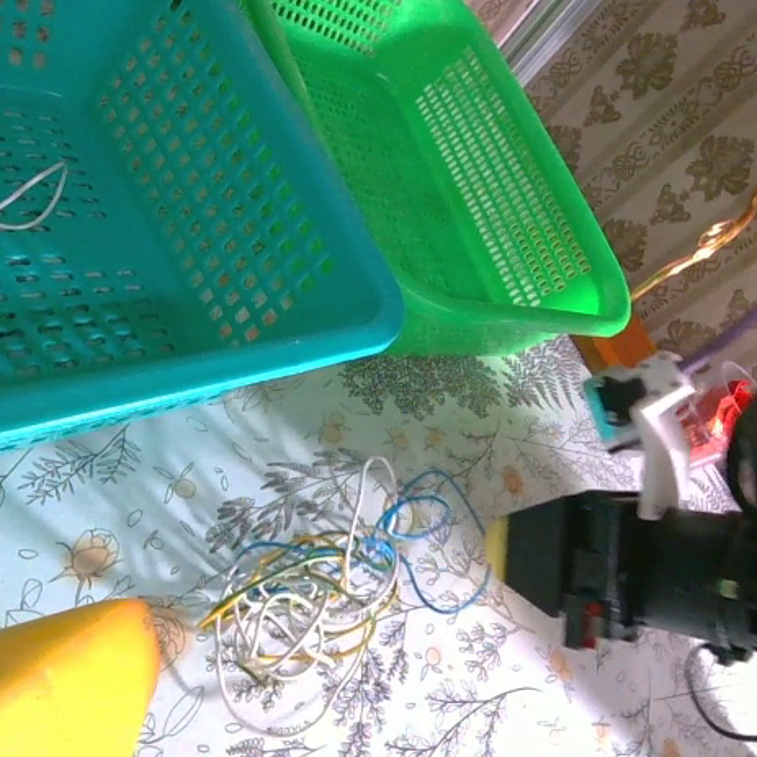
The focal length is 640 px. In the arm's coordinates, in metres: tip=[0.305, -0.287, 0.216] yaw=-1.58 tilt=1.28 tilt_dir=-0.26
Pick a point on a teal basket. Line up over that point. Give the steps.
Teal basket: at (205, 262)
Spot straight below the gripper: below the picture
Gap right in the picture ≈ -0.040 m
Gap up in the picture ≈ 0.224 m
Picture right, in the arm's axes = (cos(yaw), sin(yaw)) = (cos(-1.58), sin(-1.58)) = (-0.009, -1.000)
Picture up, in the arm's axes = (-sin(yaw), cos(yaw)) = (1.000, -0.009)
Move = gap right · picture right + gap up · picture up = -0.040 · (-0.009, -1.000) + 0.224 · (1.000, -0.009) = (0.224, 0.038) m
Target = tip + move = (0.305, -0.287) + (0.224, 0.038) = (0.529, -0.249) m
Distance to move = √(0.224² + 0.038²) = 0.227 m
Lined up already (within 0.02 m)? 0.227 ≥ 0.02, so no
